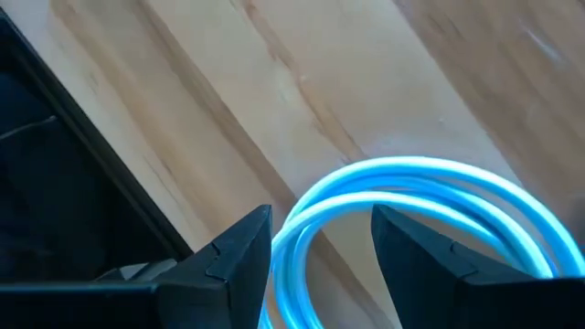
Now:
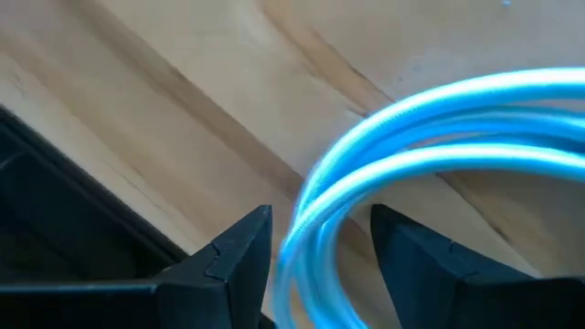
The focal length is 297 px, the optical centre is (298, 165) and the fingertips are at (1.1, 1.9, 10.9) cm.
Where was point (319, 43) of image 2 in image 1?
[329, 114]
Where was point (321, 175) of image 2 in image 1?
[309, 195]
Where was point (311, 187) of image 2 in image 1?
[300, 203]
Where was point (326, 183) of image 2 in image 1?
[311, 201]
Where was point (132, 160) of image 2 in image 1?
[167, 160]
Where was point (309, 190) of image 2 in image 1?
[298, 205]
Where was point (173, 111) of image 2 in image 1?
[212, 131]
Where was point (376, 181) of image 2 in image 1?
[347, 206]
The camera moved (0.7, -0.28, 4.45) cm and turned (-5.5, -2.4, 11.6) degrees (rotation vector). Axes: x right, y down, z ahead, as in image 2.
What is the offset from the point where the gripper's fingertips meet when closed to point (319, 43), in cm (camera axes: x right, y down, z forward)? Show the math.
Match in image 1: (329, 114)
Lens distortion: small
Corrected for the turn = (329, 114) rotated by (5.5, 2.4, -11.6) degrees = (328, 77)
Shift in y = 77 - 43 = 34 px
Pixels from centre = 77 - 165 = -88 px
Depth = (focal length * move down - pixels from centre * move ahead) / shift = (297 * (-0.28) - (-88) * 4.45) / 34 = (-83.16 - (-391.6)) / 34 = 308.44 / 34 = 9.1 cm
Right of the camera = (x - centre x) * depth / focal length = (319 - 298) * 9.1 / 297 = 0.6 cm
Down from the camera = (y - centre y) * depth / focal length = (43 - 165) * 9.1 / 297 = -3.7 cm
Offset = (right, down, depth) - fingertips = (0.6, -3.7, 9.1) - (1.1, 1.9, 10.9) = (-0.5, -5.6, -1.8) cm
Would closing now pinch that exact spot? no
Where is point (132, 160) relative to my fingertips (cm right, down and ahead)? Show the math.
Match in image 1: (167, 160)
Lens distortion: small
Corrected for the turn = (167, 160) rotated by (5.5, 2.4, -11.6) degrees = (180, 157)
Shift in x = 180 - 132 = 48 px
Pixels from centre = 180 - 298 = -118 px
Depth = (focal length * move right - pixels from centre * move ahead) / shift = (297 * 0.7 - (-118) * 4.45) / 48 = (207.9 - (-525.1)) / 48 = 733 / 48 = 15.3 cm
Right of the camera = (x - centre x) * depth / focal length = (132 - 298) * 15.3 / 297 = -8.6 cm
Down from the camera = (y - centre y) * depth / focal length = (160 - 165) * 15.3 / 297 = -0.3 cm
Offset = (right, down, depth) - fingertips = (-8.6, -0.3, 15.3) - (1.1, 1.9, 10.9) = (-9.7, -2.2, 4.4) cm
Would closing now pinch that exact spot? no
